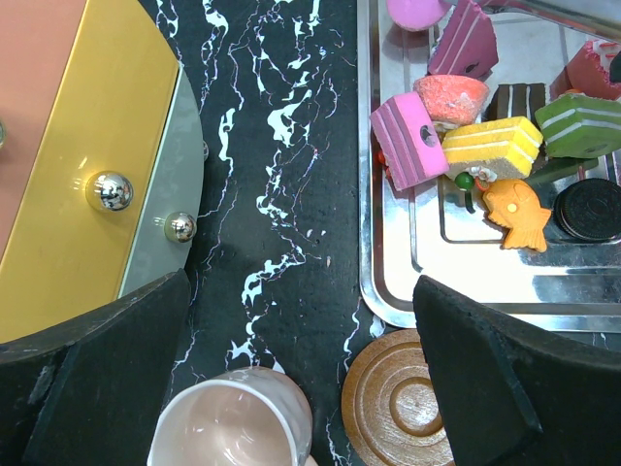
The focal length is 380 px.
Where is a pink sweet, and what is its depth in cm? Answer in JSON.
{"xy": [402, 123], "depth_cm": 27.4}
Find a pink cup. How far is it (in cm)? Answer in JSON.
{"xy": [246, 416], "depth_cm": 29.0}
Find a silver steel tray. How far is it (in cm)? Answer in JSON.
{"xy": [417, 232], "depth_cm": 30.3}
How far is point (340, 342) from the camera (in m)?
0.297
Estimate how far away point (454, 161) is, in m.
0.277
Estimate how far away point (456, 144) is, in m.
0.283
